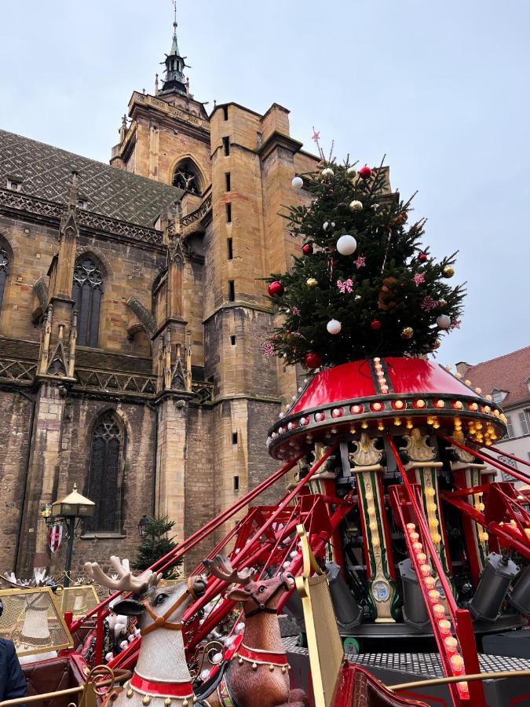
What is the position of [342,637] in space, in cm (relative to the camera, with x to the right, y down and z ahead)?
(84, 306, 541)

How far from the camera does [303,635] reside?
5.73 meters

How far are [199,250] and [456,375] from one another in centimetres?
1906

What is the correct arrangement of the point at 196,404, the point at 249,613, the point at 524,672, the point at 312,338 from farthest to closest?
the point at 196,404 → the point at 312,338 → the point at 249,613 → the point at 524,672

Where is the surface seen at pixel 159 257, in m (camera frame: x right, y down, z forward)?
(-5.13, -4.65, 24.22)

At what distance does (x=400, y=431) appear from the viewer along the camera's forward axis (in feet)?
19.8

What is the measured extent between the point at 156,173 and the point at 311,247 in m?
33.6

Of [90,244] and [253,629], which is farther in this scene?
[90,244]

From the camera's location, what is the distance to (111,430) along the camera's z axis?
60.0 feet

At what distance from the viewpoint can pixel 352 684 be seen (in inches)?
87.7

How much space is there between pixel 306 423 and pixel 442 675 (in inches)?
110

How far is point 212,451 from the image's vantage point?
19.3 meters

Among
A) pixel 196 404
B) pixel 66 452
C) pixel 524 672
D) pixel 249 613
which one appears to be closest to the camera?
pixel 524 672

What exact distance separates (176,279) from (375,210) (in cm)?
1452

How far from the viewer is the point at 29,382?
16703mm

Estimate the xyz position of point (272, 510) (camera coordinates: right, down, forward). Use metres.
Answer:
(0.11, 2.22, 7.11)

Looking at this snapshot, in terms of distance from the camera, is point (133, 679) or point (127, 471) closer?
point (133, 679)

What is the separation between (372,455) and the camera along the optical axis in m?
5.76

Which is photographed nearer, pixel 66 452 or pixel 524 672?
pixel 524 672

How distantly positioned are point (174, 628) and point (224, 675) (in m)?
0.92

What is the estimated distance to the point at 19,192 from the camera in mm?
21953

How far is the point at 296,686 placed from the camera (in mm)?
4852

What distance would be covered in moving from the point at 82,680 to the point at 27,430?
45.1 feet
